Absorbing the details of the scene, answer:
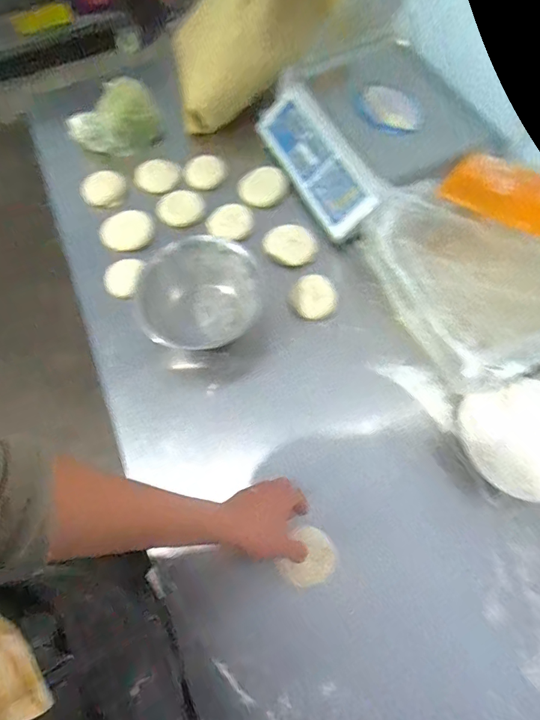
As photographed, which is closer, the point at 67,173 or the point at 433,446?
the point at 433,446

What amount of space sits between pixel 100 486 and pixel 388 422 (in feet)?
1.465

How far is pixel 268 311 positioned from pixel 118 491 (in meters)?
0.417

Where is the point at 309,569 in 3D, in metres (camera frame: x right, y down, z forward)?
(0.053, 0.282, 0.581)

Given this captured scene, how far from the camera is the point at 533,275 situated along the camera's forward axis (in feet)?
2.174

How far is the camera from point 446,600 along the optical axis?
2.006ft

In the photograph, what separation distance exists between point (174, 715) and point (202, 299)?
0.555m

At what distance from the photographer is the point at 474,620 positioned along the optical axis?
589 mm

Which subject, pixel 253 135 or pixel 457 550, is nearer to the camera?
pixel 457 550

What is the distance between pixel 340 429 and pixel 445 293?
10.31 inches

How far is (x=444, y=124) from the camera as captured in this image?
76.2cm

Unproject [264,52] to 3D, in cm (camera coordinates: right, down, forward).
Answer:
(-1.2, -63.8, 87.2)

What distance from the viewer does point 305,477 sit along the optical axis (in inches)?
26.79

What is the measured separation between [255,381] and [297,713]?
1.463 ft

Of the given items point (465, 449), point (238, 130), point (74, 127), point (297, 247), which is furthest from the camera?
point (238, 130)

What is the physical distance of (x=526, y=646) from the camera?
55.4 centimetres

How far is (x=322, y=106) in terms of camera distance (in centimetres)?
84.1

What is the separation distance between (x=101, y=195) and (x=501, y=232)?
2.467 ft

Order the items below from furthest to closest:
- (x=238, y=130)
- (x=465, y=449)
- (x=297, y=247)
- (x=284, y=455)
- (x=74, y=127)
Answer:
1. (x=238, y=130)
2. (x=74, y=127)
3. (x=297, y=247)
4. (x=284, y=455)
5. (x=465, y=449)

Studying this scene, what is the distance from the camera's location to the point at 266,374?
72.0 cm

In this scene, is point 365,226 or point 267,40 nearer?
point 365,226

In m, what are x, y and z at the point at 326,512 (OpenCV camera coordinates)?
(0.087, 0.238, 0.673)

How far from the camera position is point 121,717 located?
1.211ft
